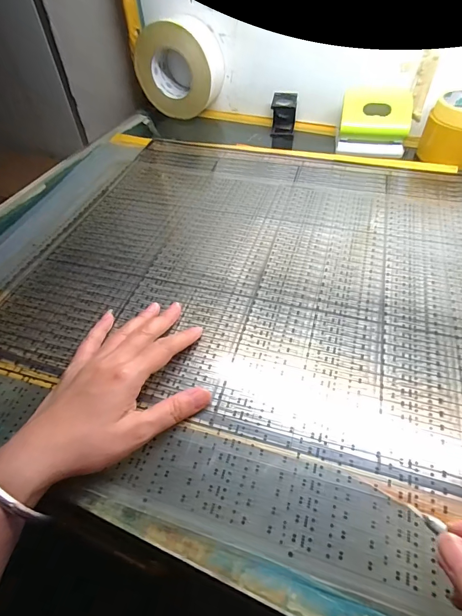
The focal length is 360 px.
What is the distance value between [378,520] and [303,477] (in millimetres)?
51

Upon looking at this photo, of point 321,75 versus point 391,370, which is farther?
point 321,75

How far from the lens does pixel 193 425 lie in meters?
0.273

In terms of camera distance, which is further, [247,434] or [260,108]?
[260,108]

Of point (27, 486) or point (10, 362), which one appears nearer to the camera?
point (27, 486)

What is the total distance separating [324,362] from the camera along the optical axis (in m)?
0.303

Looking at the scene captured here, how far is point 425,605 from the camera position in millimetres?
202

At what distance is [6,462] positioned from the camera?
0.743 ft

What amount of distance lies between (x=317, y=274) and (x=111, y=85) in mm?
783

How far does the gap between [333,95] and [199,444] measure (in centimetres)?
63.9

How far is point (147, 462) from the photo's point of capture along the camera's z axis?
25.9 centimetres

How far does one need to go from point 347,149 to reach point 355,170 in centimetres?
6.1

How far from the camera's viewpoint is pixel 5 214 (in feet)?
1.576

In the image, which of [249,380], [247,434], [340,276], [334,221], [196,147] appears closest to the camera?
[247,434]

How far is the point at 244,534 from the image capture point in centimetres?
22.8

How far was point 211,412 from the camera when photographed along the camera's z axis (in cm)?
27.9

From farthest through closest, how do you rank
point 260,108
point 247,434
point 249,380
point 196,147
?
point 260,108, point 196,147, point 249,380, point 247,434

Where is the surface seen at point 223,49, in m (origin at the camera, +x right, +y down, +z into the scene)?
(-0.013, -0.437, 0.604)

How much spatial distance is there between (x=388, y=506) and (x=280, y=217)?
324 millimetres

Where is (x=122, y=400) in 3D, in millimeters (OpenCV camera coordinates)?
(-78, 66, 255)

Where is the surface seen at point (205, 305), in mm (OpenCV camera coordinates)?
(-25, -2, 351)

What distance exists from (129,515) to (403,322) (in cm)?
27.5

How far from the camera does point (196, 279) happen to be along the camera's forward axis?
37.5 centimetres
